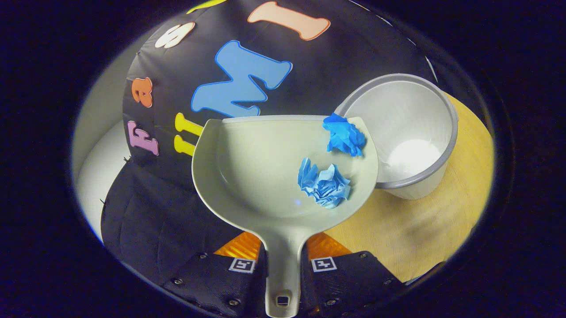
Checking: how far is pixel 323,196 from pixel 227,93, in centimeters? 57 cm.
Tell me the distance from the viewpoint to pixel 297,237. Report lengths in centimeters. 11 cm.
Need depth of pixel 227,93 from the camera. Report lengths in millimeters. 483 mm.
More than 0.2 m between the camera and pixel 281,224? No.
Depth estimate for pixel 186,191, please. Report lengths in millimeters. 857 mm.
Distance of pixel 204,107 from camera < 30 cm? No.
